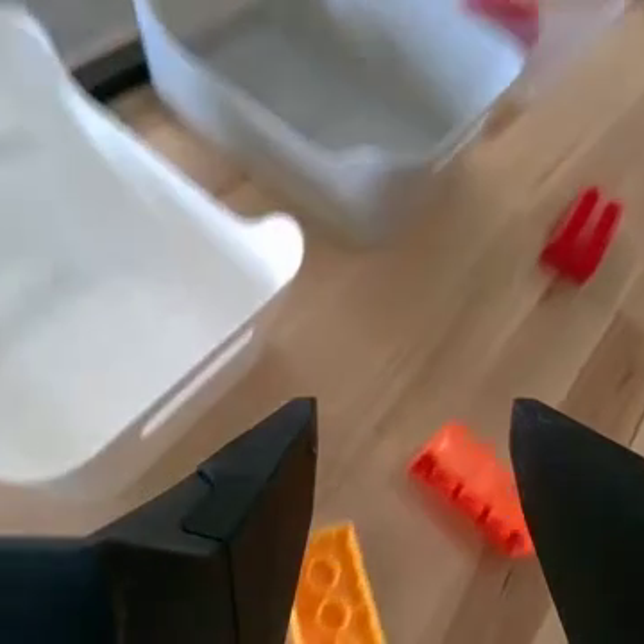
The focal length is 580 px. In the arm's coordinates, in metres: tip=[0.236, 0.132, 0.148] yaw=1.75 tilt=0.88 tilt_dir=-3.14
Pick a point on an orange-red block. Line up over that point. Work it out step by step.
Orange-red block: pixel (471, 485)
Spot straight below the gripper: (320, 550)
Offset right in the image ≈ 0.064 m
Offset up in the image ≈ 0.027 m
Image right, in the arm's axes = (cos(yaw), sin(yaw)) = (cos(1.75), sin(1.75)) = (-0.178, 0.984)
Image up, in the arm's axes = (-sin(yaw), cos(yaw)) = (-0.984, -0.178)
Move = offset right × image right + offset up × image up = 0.064 × (-0.178, 0.984) + 0.027 × (-0.984, -0.178) = (-0.038, 0.058) m
New position = tip + move = (0.236, 0.132) + (-0.038, 0.058) = (0.198, 0.190) m
Distance to move = √((-0.038)² + 0.058²) = 0.069 m
Already lined up (within 0.02 m)? 0.069 ≥ 0.02, so no
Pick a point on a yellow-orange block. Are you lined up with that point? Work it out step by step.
Yellow-orange block: pixel (331, 584)
Spot straight below the gripper: (320, 550)
Offset right in the image ≈ 0.005 m
Offset up in the image ≈ -0.013 m
Image right, in the arm's axes = (cos(yaw), sin(yaw)) = (cos(1.75), sin(1.75)) = (-0.178, 0.984)
Image up, in the arm's axes = (-sin(yaw), cos(yaw)) = (-0.984, -0.178)
Move = offset right × image right + offset up × image up = 0.005 × (-0.178, 0.984) + (-0.013) × (-0.984, -0.178) = (0.012, 0.007) m
New position = tip + move = (0.236, 0.132) + (0.012, 0.007) = (0.248, 0.139) m
Distance to move = √(0.012² + 0.007²) = 0.014 m
Lined up (within 0.02 m)? 0.014 < 0.02, so yes
